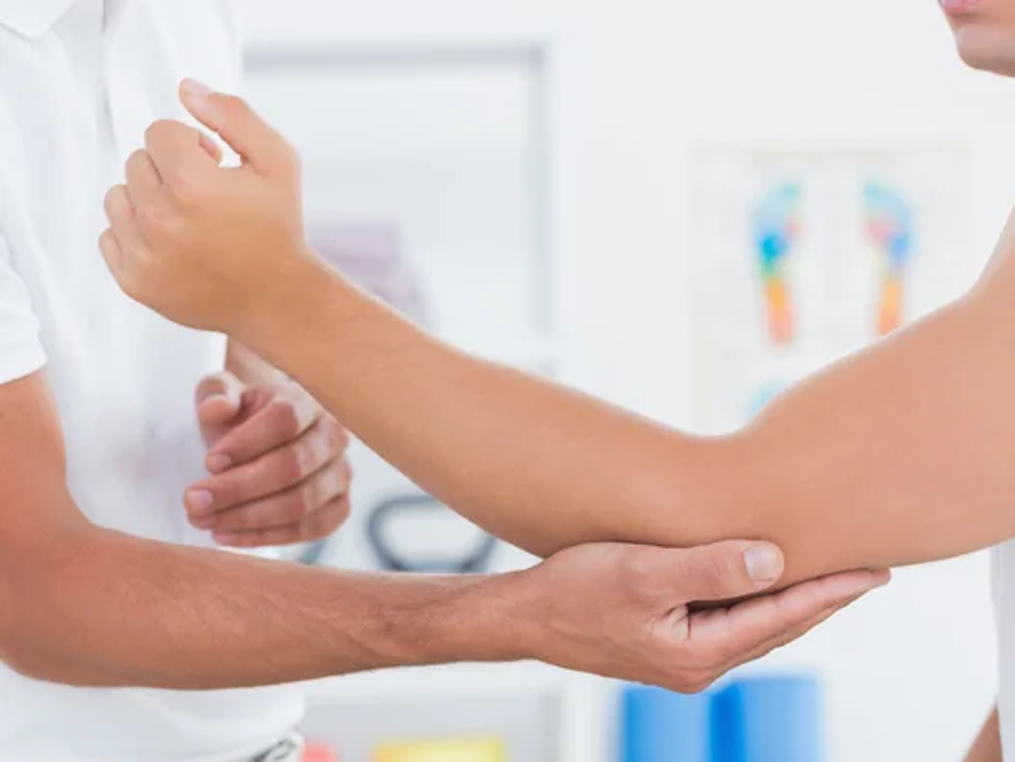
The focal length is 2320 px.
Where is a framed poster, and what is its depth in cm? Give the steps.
Location: (816, 258)
Opposite edges: (696, 351), (958, 147)
Span in the image = sqrt((958 - 696)^2 + (351 - 147)^2) = 332 px
True span ≈ 52.0 cm
Depth = focal length * true span / span in the image = 2320 * 52.0 / 332 = 363.4 cm
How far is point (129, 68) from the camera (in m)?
1.83
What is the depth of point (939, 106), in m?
3.69
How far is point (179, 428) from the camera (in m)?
1.85
